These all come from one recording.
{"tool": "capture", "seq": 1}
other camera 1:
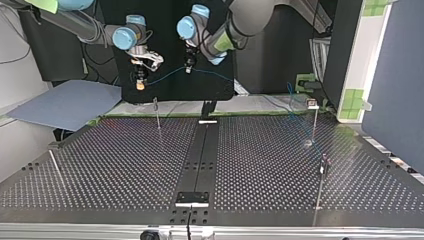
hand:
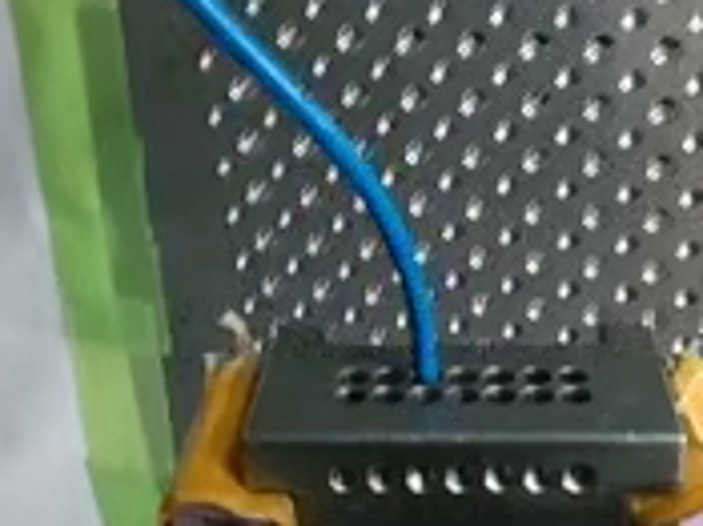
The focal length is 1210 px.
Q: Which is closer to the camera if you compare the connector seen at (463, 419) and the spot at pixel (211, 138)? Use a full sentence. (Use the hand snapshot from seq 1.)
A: Comparing how far the connector seen at (463, 419) and the spot at pixel (211, 138) are from the camera, the nearer is the connector seen at (463, 419).
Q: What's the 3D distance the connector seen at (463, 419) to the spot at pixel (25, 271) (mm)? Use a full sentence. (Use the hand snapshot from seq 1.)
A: The distance from the connector seen at (463, 419) to the spot at pixel (25, 271) is 396 millimeters.
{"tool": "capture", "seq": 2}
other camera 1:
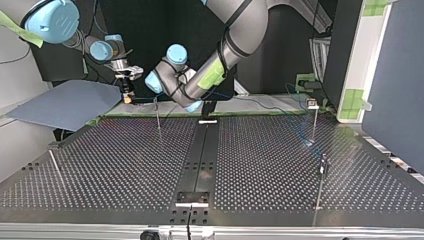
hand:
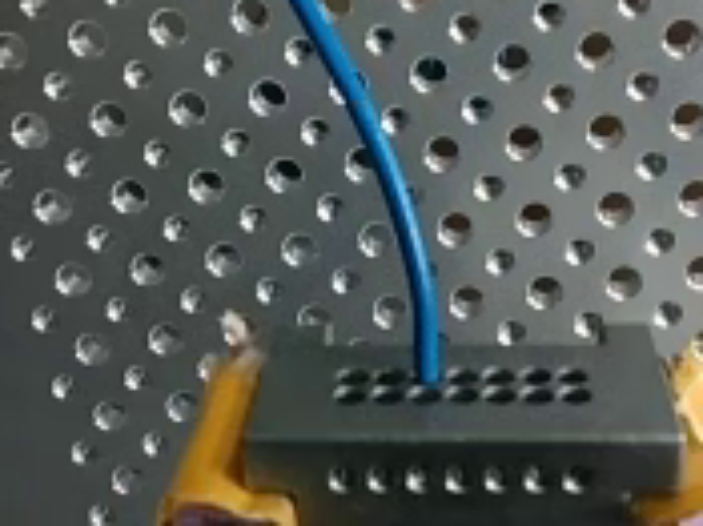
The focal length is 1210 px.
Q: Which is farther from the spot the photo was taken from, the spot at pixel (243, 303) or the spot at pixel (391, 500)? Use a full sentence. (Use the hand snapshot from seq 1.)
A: From the camera's viewpoint, the farther of the spot at pixel (243, 303) and the spot at pixel (391, 500) is the spot at pixel (243, 303).
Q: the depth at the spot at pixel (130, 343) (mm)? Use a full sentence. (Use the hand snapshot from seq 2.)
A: Seen from the camera, the spot at pixel (130, 343) lies at a depth of 325 millimeters.
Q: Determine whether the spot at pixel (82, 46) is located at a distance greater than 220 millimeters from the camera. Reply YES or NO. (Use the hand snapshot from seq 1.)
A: YES
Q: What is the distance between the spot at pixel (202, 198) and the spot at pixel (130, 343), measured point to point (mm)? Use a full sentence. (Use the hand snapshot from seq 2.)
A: Measured point to point, the spot at pixel (202, 198) and the spot at pixel (130, 343) are 46 millimeters apart.
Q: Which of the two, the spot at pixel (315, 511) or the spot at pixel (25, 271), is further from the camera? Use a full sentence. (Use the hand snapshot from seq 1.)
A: Of the spot at pixel (315, 511) and the spot at pixel (25, 271), the more remote from the camera is the spot at pixel (25, 271).
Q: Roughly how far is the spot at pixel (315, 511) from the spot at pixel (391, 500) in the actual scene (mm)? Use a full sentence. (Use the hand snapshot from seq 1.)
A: Measured point to point, the spot at pixel (315, 511) and the spot at pixel (391, 500) are 8 millimeters apart.
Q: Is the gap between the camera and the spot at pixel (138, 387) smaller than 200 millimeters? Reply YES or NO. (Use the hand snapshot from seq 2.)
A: NO
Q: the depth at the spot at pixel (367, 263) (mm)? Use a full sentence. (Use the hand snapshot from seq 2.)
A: The z-distance from the camera to the spot at pixel (367, 263) is 309 millimeters.
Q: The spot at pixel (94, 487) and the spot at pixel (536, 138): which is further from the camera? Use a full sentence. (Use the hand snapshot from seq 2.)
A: In terms of distance to the camera, between the spot at pixel (94, 487) and the spot at pixel (536, 138) the larger belongs to the spot at pixel (94, 487).
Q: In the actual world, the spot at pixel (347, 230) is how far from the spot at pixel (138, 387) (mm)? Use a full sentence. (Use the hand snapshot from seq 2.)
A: The vector from the spot at pixel (347, 230) to the spot at pixel (138, 387) has a length of 74 millimeters.
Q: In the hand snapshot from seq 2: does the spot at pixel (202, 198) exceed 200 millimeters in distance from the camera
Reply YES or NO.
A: YES
